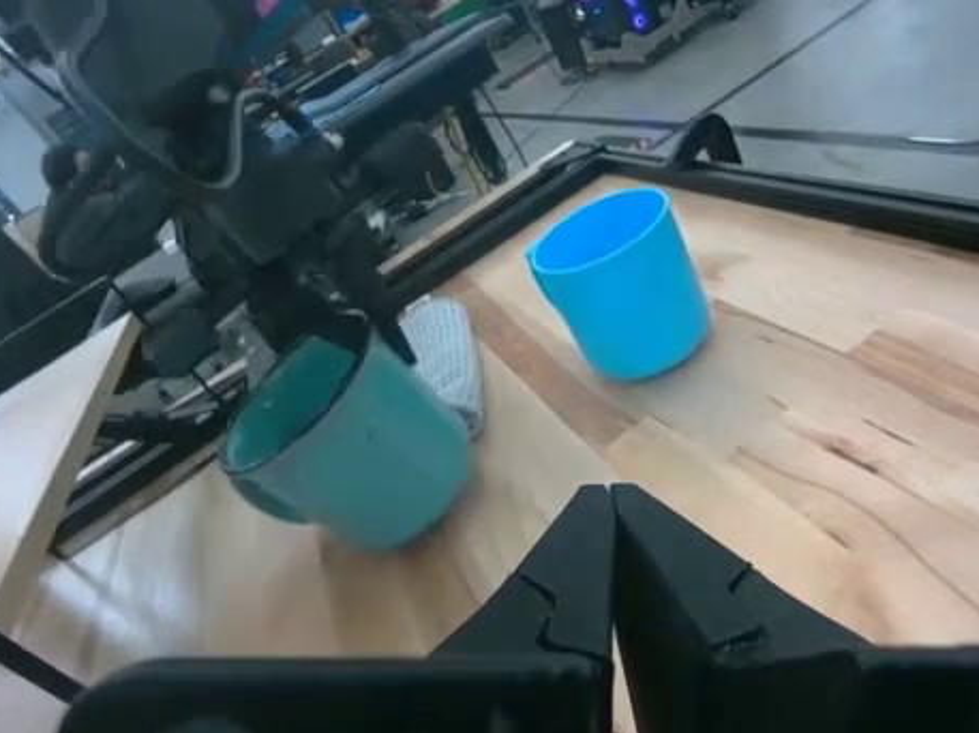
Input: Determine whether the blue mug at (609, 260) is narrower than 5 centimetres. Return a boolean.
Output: false
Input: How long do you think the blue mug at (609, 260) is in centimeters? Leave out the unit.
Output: 11.7
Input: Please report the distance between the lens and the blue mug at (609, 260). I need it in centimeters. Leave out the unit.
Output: 37.0
